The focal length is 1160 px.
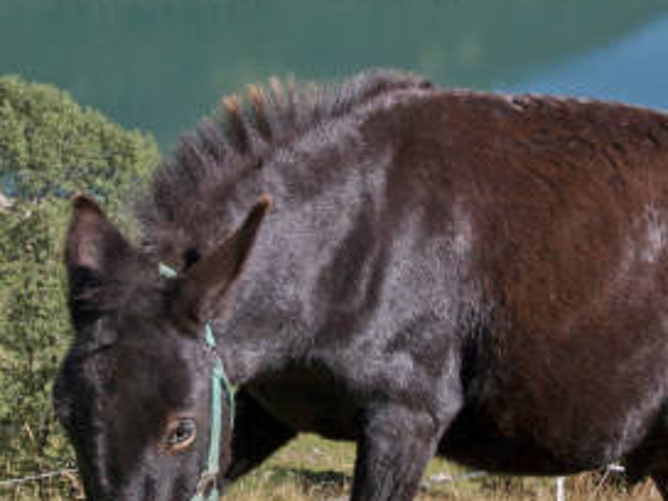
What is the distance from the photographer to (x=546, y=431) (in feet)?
14.5

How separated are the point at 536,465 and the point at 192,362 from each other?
1620 mm

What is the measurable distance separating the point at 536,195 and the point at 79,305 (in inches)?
71.0

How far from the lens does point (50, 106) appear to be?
28834 mm

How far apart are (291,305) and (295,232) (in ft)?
0.89

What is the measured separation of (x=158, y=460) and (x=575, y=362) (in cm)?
168

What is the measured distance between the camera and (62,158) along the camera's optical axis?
2858cm

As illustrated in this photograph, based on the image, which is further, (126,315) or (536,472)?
(536,472)

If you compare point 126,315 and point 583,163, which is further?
point 583,163

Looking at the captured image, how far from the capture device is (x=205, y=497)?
3.80m

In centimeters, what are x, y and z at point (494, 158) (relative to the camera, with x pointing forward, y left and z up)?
(451, -63, 36)

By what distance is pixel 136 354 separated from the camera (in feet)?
11.7

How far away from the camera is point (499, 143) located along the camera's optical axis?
4.57m

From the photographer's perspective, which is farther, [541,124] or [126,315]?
[541,124]

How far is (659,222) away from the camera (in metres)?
4.50

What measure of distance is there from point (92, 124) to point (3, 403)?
7.48 meters

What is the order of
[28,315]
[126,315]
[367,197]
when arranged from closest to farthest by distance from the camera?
[126,315] < [367,197] < [28,315]

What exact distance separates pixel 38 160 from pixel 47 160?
221mm

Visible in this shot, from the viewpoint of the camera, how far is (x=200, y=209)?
4.21 metres

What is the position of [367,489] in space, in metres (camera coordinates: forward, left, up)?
(4.15, -0.12, -0.87)

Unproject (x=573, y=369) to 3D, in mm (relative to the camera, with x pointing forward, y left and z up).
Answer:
(4368, -918, -455)

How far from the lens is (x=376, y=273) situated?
13.8 ft

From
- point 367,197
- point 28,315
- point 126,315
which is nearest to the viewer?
point 126,315
